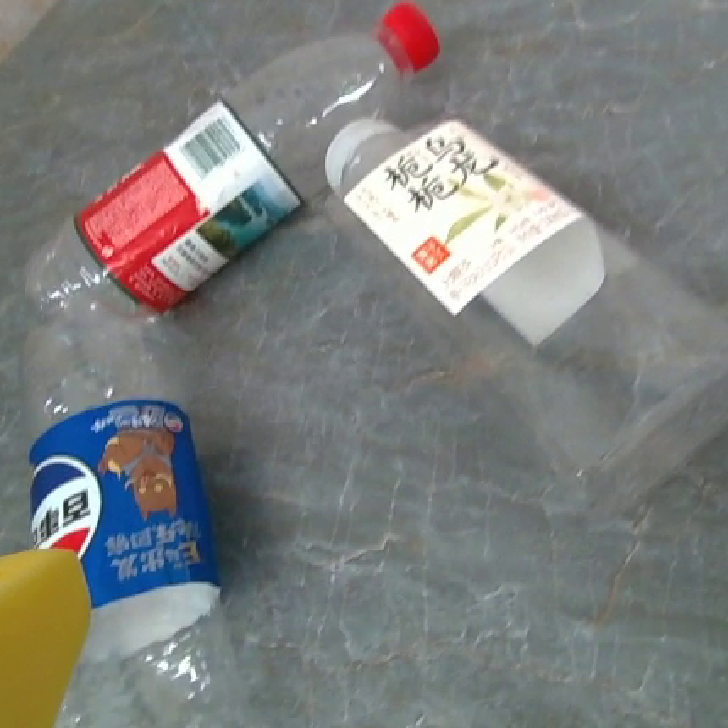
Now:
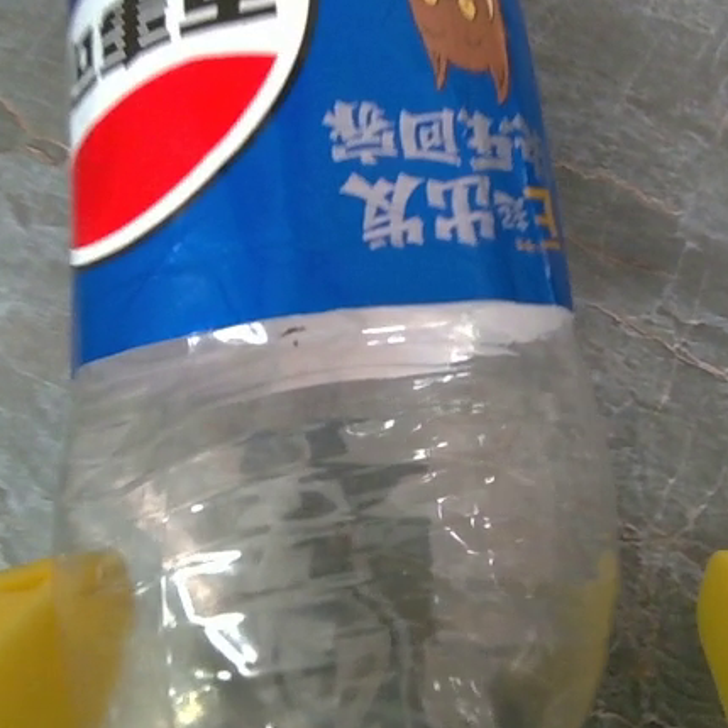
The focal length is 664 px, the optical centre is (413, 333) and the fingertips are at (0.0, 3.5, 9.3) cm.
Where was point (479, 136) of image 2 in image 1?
[160, 533]
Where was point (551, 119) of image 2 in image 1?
[248, 477]
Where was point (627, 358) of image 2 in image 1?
[287, 570]
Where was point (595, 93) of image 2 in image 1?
[263, 459]
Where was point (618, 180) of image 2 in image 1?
[275, 495]
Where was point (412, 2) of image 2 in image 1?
[135, 495]
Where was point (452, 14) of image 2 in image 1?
[151, 493]
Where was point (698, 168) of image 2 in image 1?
[303, 480]
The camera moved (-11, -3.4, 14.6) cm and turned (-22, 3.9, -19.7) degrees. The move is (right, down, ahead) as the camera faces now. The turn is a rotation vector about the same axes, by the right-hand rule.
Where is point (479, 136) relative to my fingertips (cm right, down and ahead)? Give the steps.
In image 1: (160, 533)
Lens distortion: small
Corrected for the turn = (160, 533) rotated by (22, -3.9, 19.7) degrees = (101, 173)
Shift in x = 101 − 479 = -378 px
Pixels from centre = 101 − 413 = -312 px
Depth = (focal length × move right − pixels from centre × move ahead) ÷ shift = (664 × (-11) − (-312) × 14.6) ÷ (-378) = (-7304 − (-4555.2)) ÷ (-378) = -2748.8 ÷ (-378) = 7.3 cm
Right of the camera = (x − centre x) × depth ÷ focal length = (479 − 413) × 7.3 ÷ 664 = 0.7 cm
Down from the camera = (y − centre y) × depth ÷ focal length = (136 − 333) × 7.3 ÷ 664 = -2.2 cm
Offset = (right, down, depth) − fingertips = (0.7, -2.2, 7.3) − (0.0, 3.5, 9.3) = (0.7, -5.7, -2.0) cm
Would closing now pinch that exact spot? no
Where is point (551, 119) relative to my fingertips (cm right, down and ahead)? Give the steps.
In image 1: (248, 477)
Lens distortion: small
Corrected for the turn = (248, 477) rotated by (22, -3.9, 19.7) degrees = (202, 150)
Shift in x = 202 − 551 = -349 px
Pixels from centre = 202 − 413 = -211 px
Depth = (focal length × move right − pixels from centre × move ahead) ÷ shift = (664 × (-11) − (-211) × 14.6) ÷ (-349) = (-7304 − (-3080.6)) ÷ (-349) = -4223.4 ÷ (-349) = 12.1 cm
Right of the camera = (x − centre x) × depth ÷ focal length = (551 − 413) × 12.1 ÷ 664 = 2.5 cm
Down from the camera = (y − centre y) × depth ÷ focal length = (119 − 333) × 12.1 ÷ 664 = -3.9 cm
Offset = (right, down, depth) − fingertips = (2.5, -3.9, 12.1) − (0.0, 3.5, 9.3) = (2.5, -7.4, 2.8) cm
Would closing now pinch that exact spot? no
